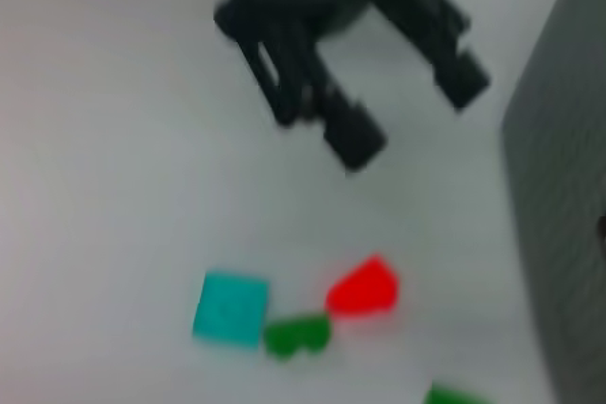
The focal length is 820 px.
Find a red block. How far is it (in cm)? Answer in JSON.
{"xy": [367, 290], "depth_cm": 40.9}
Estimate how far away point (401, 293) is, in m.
0.424
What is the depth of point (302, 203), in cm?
44.0
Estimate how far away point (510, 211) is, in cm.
45.6
